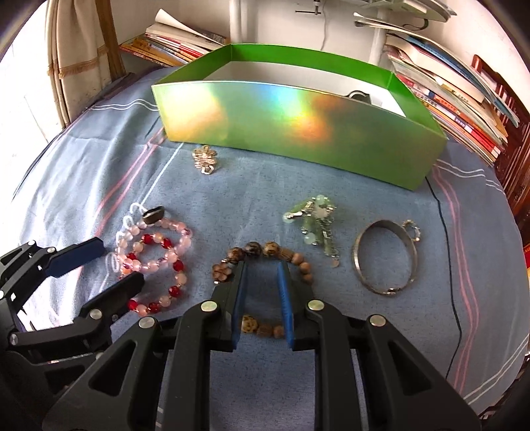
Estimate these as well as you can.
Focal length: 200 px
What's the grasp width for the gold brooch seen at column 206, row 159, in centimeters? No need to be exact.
That'd be about 2 centimeters.
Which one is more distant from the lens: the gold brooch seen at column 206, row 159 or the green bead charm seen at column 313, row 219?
It would be the gold brooch.
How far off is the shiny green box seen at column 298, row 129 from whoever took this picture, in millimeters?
157 millimeters from the camera.
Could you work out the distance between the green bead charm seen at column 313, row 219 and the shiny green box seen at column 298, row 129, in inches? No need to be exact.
They're about 3 inches apart.
